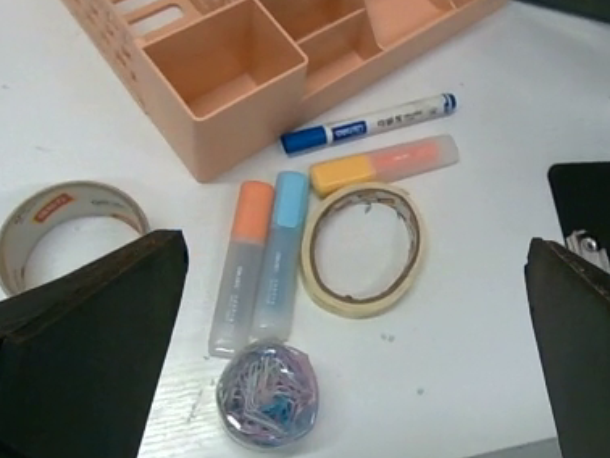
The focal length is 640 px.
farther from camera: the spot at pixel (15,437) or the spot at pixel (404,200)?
spot at pixel (404,200)
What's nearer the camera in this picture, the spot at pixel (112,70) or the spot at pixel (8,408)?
spot at pixel (8,408)
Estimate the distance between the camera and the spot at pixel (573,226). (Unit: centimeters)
47.3
